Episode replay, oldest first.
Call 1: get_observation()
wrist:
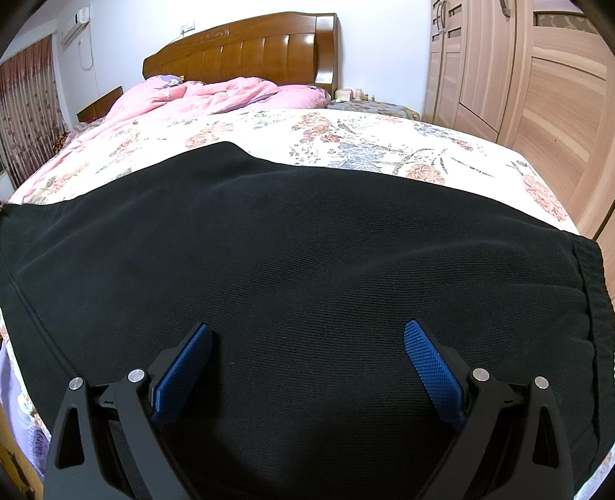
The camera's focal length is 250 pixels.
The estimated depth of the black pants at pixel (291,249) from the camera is 14.2 centimetres.
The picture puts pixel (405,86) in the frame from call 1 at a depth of 131.2 centimetres.
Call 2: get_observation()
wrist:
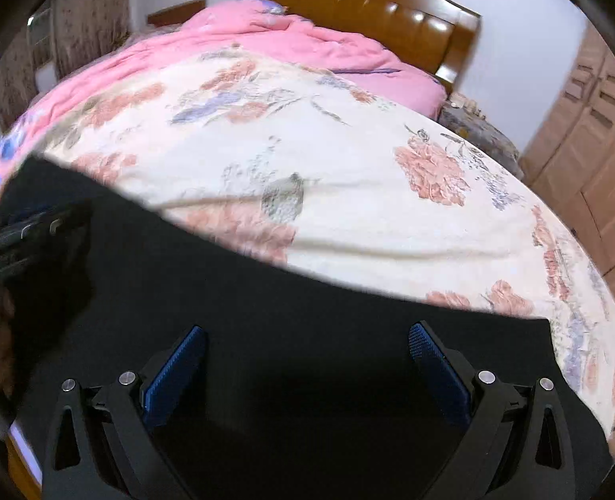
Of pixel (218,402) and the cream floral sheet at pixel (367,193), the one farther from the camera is the cream floral sheet at pixel (367,193).
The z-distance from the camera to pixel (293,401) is 9.1 centimetres.
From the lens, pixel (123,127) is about 22.2 centimetres away.
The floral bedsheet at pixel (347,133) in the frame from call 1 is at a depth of 31.3 centimetres.
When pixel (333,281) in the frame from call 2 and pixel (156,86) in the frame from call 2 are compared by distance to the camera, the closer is pixel (333,281) in the frame from call 2.
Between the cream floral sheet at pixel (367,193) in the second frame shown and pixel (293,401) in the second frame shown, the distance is 15.0 centimetres.
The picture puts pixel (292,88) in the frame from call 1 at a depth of 121.8 centimetres.
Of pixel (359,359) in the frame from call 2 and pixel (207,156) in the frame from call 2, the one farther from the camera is pixel (207,156) in the frame from call 2.
